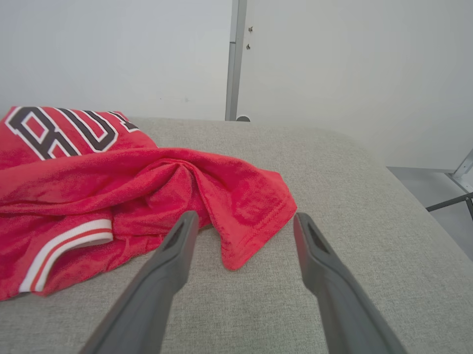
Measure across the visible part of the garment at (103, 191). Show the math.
Physical span ≈ 13.0 cm
Edges: (94, 112), (113, 268)
Span in pixels = sqrt((113 - 94)^2 + (268 - 112)^2) = 157 px
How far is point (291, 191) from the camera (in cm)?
28.9
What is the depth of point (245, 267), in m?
0.208
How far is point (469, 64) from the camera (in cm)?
70.8
